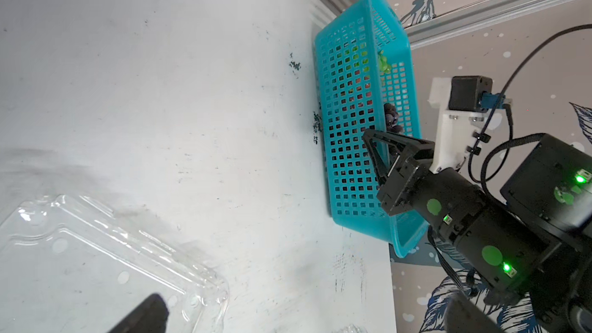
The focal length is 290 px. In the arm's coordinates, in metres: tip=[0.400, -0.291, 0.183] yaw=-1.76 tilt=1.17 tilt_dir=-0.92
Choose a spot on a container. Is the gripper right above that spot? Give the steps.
Container: at (56, 273)
Where the gripper would land: (84, 273)
Gap right in the picture ~ -0.015 m
Gap up in the picture ~ 0.001 m
Picture right, in the arm's axes = (cos(yaw), sin(yaw)) = (cos(-1.76), sin(-1.76)) = (-0.188, -0.982)
Picture up, in the arm's axes = (-sin(yaw), cos(yaw)) = (0.982, -0.188)
Move = gap right * picture right + gap up * picture up = -0.015 * (-0.188, -0.982) + 0.001 * (0.982, -0.188) = (0.004, 0.015) m
Target = tip + move = (0.400, -0.291) + (0.004, 0.015) = (0.404, -0.276) m
Distance to move = sqrt(0.004**2 + 0.015**2) = 0.016 m
Lined up (within 0.02 m)? 0.016 < 0.02, so yes
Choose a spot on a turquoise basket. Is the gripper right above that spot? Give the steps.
Turquoise basket: at (357, 89)
Where the gripper would land: (84, 273)
Gap right in the picture ~ 0.263 m
Gap up in the picture ~ 0.208 m
Picture right, in the arm's axes = (cos(yaw), sin(yaw)) = (cos(-1.76), sin(-1.76)) = (-0.188, -0.982)
Picture up, in the arm's axes = (-sin(yaw), cos(yaw)) = (0.982, -0.188)
Move = gap right * picture right + gap up * picture up = 0.263 * (-0.188, -0.982) + 0.208 * (0.982, -0.188) = (0.155, -0.297) m
Target = tip + move = (0.400, -0.291) + (0.155, -0.297) = (0.555, -0.588) m
Distance to move = sqrt(0.155**2 + (-0.297)**2) = 0.335 m
Lined up (within 0.02 m)? 0.335 >= 0.02, so no
